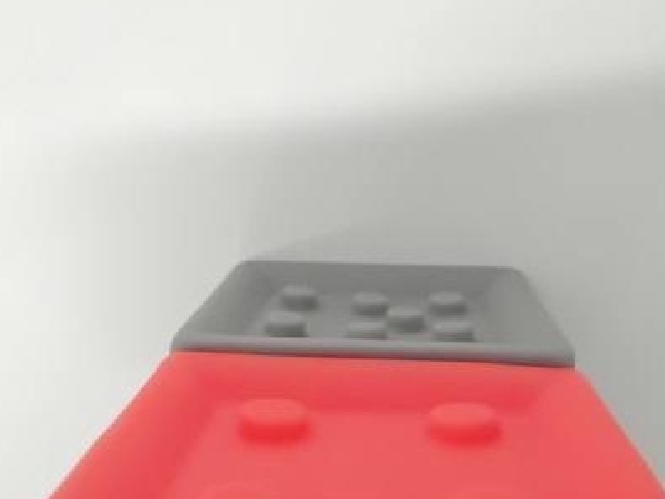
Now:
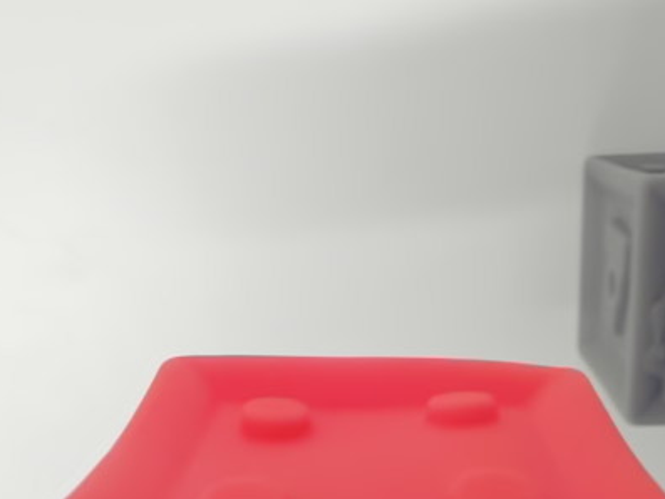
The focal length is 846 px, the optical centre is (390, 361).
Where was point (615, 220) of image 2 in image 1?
hidden
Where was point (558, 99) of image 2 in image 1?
[194, 183]
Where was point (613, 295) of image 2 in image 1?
hidden
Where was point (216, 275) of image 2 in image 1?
out of view
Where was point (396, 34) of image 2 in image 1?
out of view
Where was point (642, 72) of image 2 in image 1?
[307, 154]
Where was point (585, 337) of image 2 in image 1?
out of view
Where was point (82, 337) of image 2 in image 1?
out of view
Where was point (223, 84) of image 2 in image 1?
out of view
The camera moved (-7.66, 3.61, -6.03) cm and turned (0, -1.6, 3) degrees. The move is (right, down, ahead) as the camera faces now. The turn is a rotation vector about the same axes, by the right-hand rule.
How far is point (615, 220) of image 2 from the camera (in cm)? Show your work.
Same point in image 1: hidden, so can't triangulate
Estimated depth ~ 19.3 cm
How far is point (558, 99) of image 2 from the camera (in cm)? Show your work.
Same point in image 1: (194, 183)
Lens distortion: small
Without the rotation = (194, 183) rotated by (0, 1.6, -3) degrees = (210, 194)
Disparity in x = 210 - 558 = -348 px
Pixels from centre = 210 - 390 = -180 px
Depth = (focal length * move right - pixels from centre * move ahead) / disparity = (846 * (-7.66) - (-180) * (-6.03)) / (-348) = (-6480.36 - 1085.4) / (-348) = -7565.76 / (-348) = 21.7 cm
